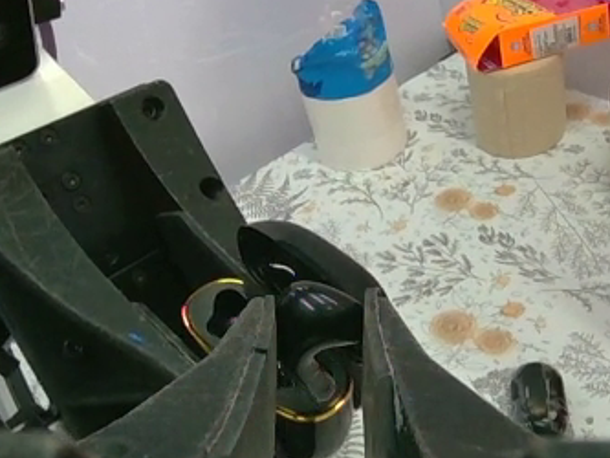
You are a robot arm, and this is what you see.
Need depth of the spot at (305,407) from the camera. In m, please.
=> 0.162 m.
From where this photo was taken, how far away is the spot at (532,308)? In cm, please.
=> 62.9 cm.
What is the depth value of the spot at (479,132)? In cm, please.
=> 82.6 cm.
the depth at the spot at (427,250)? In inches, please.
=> 28.5 in.
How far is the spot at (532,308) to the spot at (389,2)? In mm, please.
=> 537 mm.
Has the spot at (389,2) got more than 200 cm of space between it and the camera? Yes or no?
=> No.
